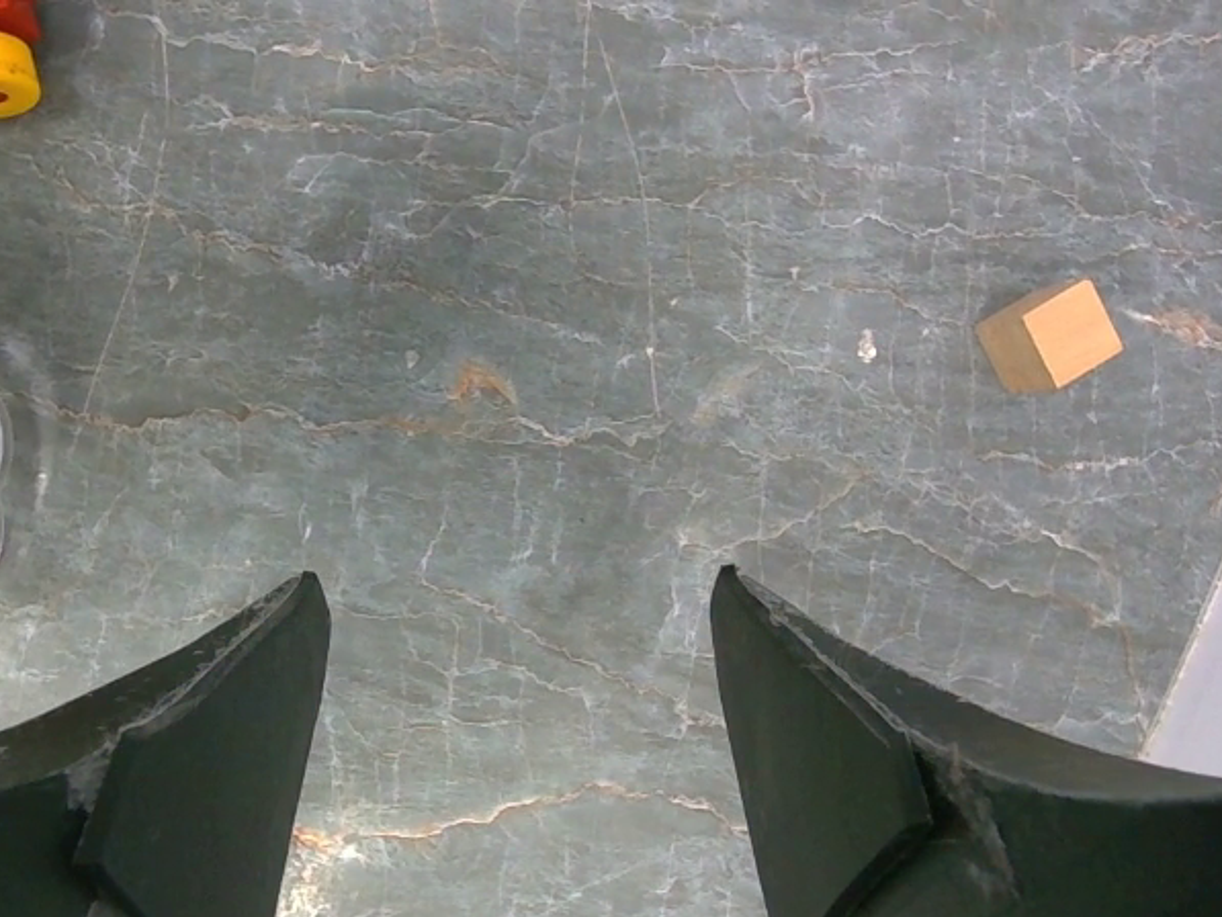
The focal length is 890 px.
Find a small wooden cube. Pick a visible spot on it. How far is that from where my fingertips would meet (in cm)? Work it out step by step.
Where the fingertips would meet: pixel (518, 593), depth ≈ 15.0 cm
Small wooden cube: pixel (1046, 338), depth ≈ 26.3 cm
Forward = object depth − fingertip depth = 26.3 − 15.0 = 11.3 cm
Right of the fingertips ≈ 15.7 cm
Down from the fingertips ≈ -6.3 cm
Distance = √(forward² + right² + down²) = √(11.3² + 15.7² + (-6.3)²) = 20.3 cm
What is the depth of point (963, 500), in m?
0.29
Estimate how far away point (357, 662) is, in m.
0.27
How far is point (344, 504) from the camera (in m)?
0.27
